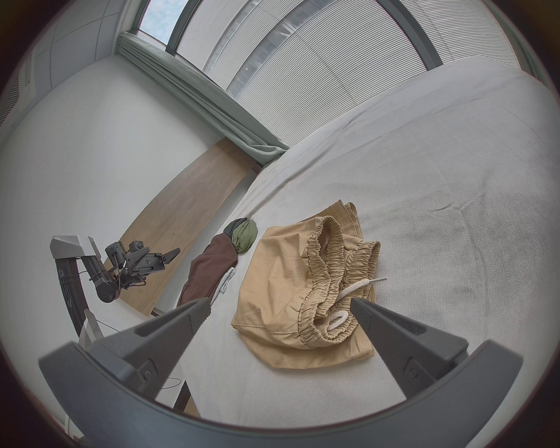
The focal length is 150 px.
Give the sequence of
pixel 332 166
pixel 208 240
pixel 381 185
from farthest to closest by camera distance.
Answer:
1. pixel 208 240
2. pixel 332 166
3. pixel 381 185

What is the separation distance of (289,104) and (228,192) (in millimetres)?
832

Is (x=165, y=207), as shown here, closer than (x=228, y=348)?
No

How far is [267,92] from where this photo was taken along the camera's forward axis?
3.011 ft

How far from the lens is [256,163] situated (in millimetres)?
1393

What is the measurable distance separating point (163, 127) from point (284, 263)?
1483mm

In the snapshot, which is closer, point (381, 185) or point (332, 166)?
point (381, 185)

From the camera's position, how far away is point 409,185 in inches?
7.52

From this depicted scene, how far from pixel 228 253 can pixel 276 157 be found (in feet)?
3.244

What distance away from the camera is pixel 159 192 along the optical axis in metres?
0.846

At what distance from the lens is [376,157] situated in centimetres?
29.5

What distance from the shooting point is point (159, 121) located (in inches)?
35.96

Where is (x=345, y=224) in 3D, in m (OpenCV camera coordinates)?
(0.106, 0.000, 0.233)

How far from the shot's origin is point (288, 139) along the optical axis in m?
1.177

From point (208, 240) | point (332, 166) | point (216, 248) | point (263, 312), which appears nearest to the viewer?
point (263, 312)

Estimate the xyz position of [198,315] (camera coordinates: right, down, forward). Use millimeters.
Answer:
(-49, 55, 76)

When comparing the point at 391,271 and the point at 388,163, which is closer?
the point at 391,271

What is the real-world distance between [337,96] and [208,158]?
1082 millimetres

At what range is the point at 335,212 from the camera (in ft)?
0.829

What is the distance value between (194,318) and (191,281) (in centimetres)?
57.3

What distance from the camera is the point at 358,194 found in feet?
0.891

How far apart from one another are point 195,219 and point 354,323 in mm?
1046

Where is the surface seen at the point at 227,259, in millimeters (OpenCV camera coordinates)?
(-177, 119, 493)
